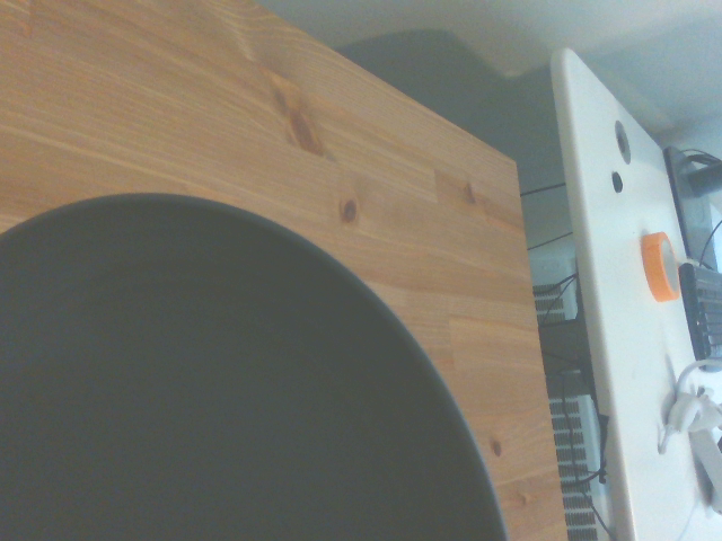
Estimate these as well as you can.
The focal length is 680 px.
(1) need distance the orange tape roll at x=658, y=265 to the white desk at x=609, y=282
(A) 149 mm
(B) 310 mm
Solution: (A) 149 mm
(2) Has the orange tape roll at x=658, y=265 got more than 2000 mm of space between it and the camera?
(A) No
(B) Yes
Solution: (A) No
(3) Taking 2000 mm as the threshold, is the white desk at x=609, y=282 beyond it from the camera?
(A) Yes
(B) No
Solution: (B) No
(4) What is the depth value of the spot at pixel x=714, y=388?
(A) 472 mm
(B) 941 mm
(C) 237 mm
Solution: (B) 941 mm
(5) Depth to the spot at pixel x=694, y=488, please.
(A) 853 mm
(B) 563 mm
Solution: (A) 853 mm
